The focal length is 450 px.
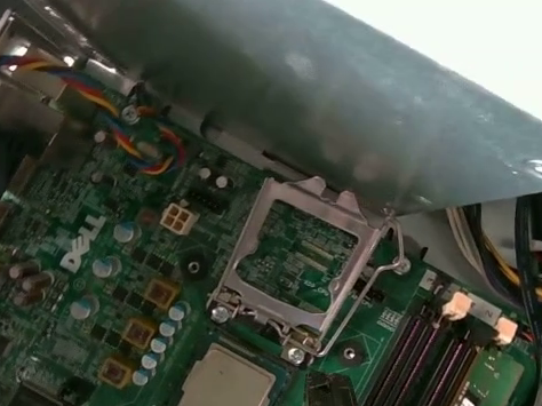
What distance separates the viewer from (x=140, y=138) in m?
0.199

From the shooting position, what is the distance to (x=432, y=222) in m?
0.200

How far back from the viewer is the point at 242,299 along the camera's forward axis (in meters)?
0.186

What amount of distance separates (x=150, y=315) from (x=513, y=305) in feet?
0.507

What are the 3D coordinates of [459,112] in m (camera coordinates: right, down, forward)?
(0.027, -0.013, 0.063)

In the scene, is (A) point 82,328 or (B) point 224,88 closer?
(B) point 224,88

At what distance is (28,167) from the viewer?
19.6 cm

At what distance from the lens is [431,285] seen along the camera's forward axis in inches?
7.23

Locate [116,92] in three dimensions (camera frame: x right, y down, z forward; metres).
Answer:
(-0.067, -0.048, 0.204)

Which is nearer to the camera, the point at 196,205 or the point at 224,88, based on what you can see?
the point at 224,88

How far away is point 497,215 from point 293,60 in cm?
16.0

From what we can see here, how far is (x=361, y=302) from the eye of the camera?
0.190m

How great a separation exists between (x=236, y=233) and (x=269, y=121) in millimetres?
69

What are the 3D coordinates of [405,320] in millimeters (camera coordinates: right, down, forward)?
(57, 50, 188)

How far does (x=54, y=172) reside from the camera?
20.0cm

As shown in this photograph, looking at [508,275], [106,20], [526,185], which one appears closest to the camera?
[526,185]

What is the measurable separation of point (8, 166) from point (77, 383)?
10.0 centimetres

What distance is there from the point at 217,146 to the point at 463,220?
0.354ft

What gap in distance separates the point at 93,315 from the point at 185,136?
8.5 centimetres

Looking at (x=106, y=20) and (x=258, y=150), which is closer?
(x=106, y=20)

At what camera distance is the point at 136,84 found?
0.626 ft

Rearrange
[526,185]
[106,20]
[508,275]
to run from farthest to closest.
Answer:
[508,275], [106,20], [526,185]

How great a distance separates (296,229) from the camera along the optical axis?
0.194 m
